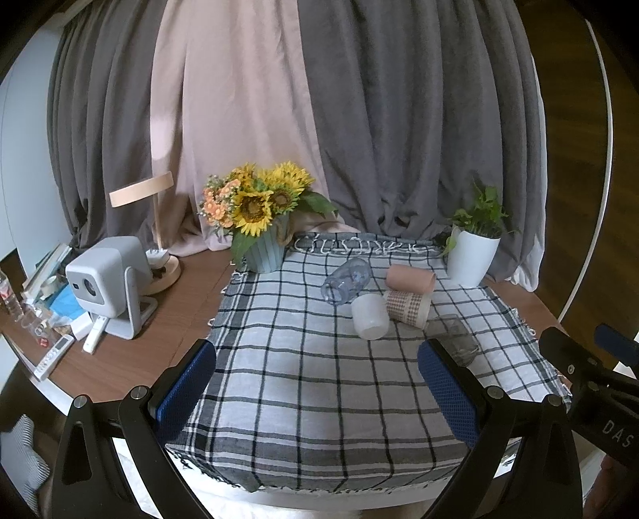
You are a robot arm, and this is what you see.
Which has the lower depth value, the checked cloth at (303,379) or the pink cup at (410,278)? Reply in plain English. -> Of the checked cloth at (303,379) and the pink cup at (410,278), the lower depth value goes to the checked cloth.
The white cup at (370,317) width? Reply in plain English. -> The real-world width of the white cup at (370,317) is close to 6.3 centimeters.
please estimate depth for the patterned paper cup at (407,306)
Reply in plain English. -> From the lens, the patterned paper cup at (407,306) is about 43.6 centimeters away.
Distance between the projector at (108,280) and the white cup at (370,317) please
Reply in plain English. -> The distance separating the projector at (108,280) and the white cup at (370,317) is roughly 48.1 centimeters.
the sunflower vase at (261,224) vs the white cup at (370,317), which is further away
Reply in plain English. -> Checking the sunflower vase at (261,224) against the white cup at (370,317), the farther from the camera turns out to be the sunflower vase.
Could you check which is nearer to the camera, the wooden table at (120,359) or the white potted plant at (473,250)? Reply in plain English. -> Of the wooden table at (120,359) and the white potted plant at (473,250), the camera is closer to the wooden table.
